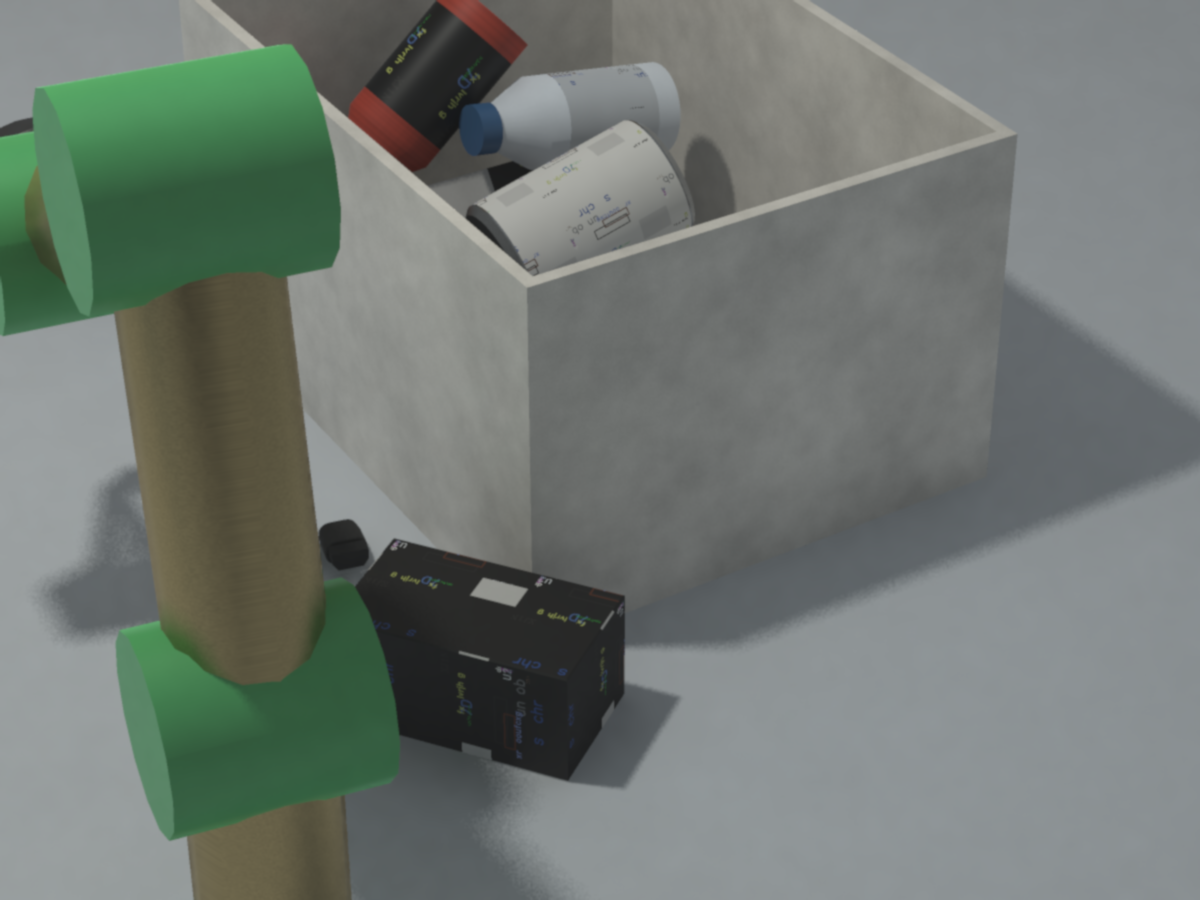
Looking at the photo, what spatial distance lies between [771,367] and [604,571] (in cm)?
13.8

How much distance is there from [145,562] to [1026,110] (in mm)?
763

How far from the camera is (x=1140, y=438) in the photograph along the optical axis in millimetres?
1674

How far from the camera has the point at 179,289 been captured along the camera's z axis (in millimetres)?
1050

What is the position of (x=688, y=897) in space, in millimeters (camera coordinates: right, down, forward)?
(42, 210, 1354)

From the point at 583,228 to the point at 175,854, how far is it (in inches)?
16.28

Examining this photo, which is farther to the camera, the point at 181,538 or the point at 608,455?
the point at 608,455

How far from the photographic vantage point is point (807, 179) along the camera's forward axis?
5.569 ft

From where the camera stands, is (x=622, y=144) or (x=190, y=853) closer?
(x=190, y=853)

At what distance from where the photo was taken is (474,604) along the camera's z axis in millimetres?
1437

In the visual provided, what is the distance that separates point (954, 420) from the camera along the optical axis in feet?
5.260

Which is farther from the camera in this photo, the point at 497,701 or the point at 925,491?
the point at 925,491

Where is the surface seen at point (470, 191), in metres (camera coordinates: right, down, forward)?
(-0.077, -0.154, 1.716)

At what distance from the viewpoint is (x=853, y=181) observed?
1.476 m

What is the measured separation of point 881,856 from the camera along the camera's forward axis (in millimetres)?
1378

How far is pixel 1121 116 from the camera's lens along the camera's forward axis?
200.7 centimetres

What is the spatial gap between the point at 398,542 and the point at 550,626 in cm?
10.6

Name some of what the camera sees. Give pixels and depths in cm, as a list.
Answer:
- bottle (570, 112): 168.4 cm
- can (588, 201): 156.7 cm
